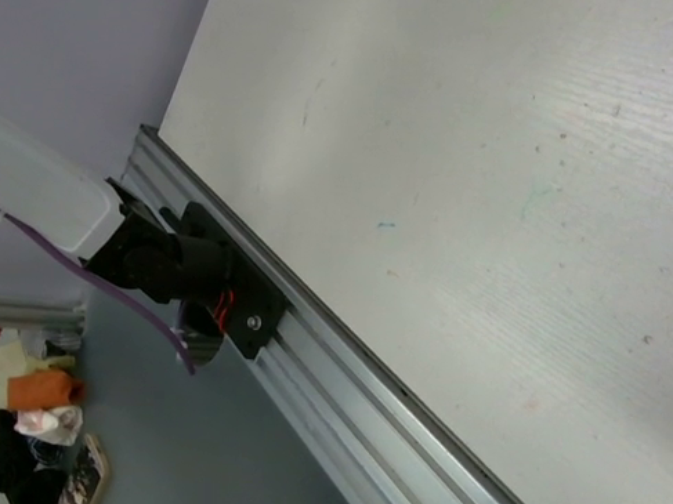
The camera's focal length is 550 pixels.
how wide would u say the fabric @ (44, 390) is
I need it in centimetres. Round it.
I'd say 5 centimetres.

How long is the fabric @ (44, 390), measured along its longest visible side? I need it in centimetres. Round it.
It's about 9 centimetres long.

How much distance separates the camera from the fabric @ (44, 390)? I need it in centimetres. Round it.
Roughly 66 centimetres.

